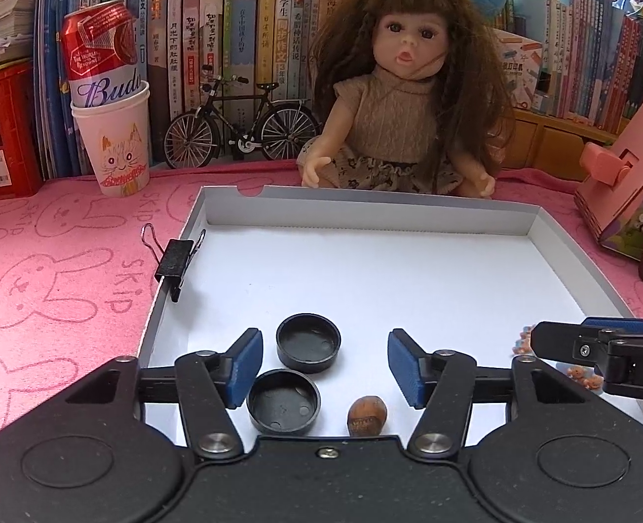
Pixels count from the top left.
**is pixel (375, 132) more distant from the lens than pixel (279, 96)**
no

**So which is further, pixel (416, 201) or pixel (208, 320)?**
pixel (416, 201)

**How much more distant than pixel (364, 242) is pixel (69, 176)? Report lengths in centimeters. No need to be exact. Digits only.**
6

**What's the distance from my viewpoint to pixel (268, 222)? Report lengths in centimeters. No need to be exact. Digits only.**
29

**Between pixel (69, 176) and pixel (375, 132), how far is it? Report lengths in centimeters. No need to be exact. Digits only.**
34

